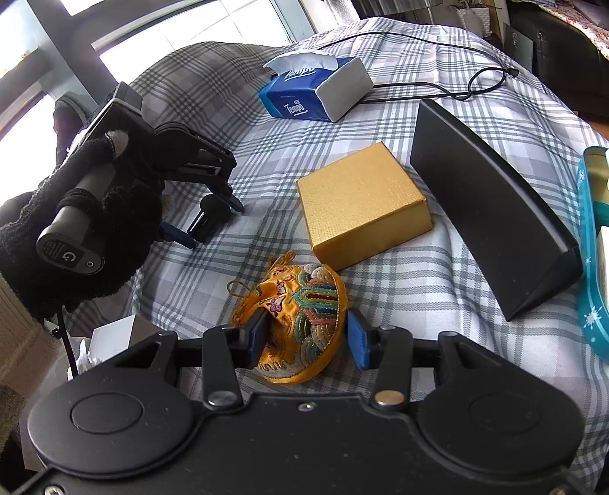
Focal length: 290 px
Is the textured gold cardboard box at (361, 205)'s width under 10 centimetres? Reply YES or NO. -> YES.
Need depth of the blue tissue pack at (312, 91) from the camera. Measure in cm. Digits only. -> 32.4
Which is more close to camera, the textured gold cardboard box at (361, 205) or the soft yellow embroidered satin pouch at (300, 316)? -> soft yellow embroidered satin pouch
